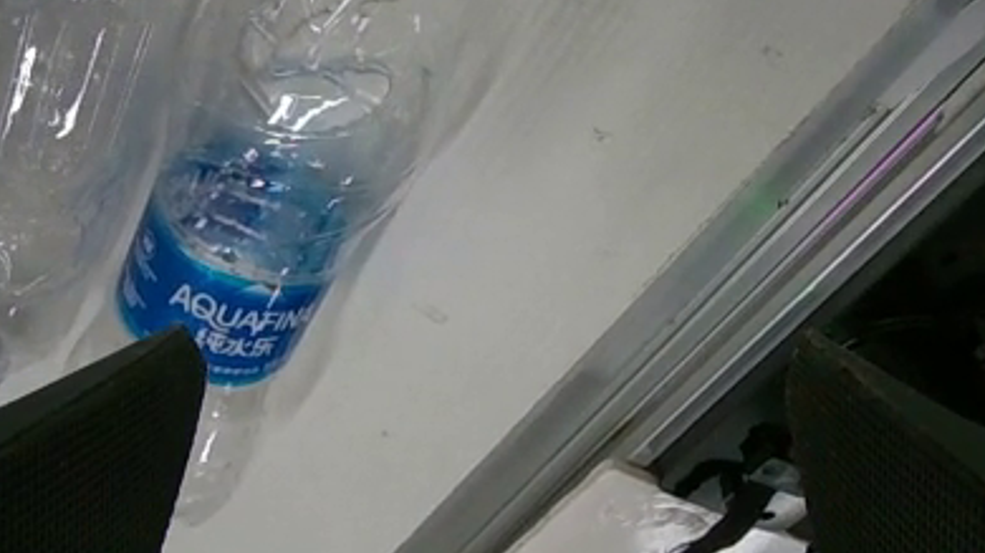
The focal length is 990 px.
For alignment with the plain bottle at [3, 71], what lateral step should the arm take?
Options: 11.1 cm left | 11.1 cm right
11.1 cm left

In the left-right direction, how far is the blue-label bottle at [268, 246] from the fingers?
Options: 6.4 cm left | 6.4 cm right
6.4 cm left

Report the distance the plain bottle at [3, 71] lies ahead of the fingertips along the gripper's heading.
Options: 5.5 cm | 8.2 cm
8.2 cm

Along the gripper's forward direction, how far do the fingertips have left to the blue-label bottle at [268, 246]?
Options: 4.3 cm | 2.3 cm | 1.2 cm | 8.0 cm
8.0 cm

